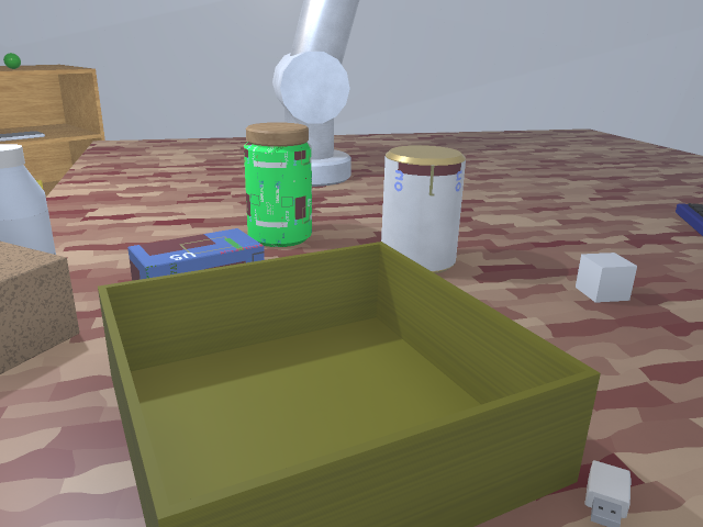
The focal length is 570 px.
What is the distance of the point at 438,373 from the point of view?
0.378 metres

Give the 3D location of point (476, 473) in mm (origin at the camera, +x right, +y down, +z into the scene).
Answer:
(54, 92, 251)

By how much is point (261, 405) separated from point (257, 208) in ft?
0.944

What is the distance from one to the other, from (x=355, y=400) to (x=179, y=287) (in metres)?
0.133

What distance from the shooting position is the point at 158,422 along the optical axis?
12.70 inches

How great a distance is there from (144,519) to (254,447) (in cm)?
6.5

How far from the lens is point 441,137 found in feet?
4.223

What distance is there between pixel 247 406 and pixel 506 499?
15.3 cm

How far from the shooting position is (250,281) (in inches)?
15.30

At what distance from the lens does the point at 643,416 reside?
34.6 centimetres

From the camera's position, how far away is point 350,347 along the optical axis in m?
0.406

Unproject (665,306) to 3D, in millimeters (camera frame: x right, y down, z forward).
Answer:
(265, 37, 490)

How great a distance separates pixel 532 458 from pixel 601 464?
0.162ft

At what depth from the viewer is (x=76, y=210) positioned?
71.0cm

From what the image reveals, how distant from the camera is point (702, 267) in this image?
1.896 ft

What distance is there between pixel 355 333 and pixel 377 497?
0.670 ft

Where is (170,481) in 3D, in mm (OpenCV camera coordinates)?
(-89, 108, 280)

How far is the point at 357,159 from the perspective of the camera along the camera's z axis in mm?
1040
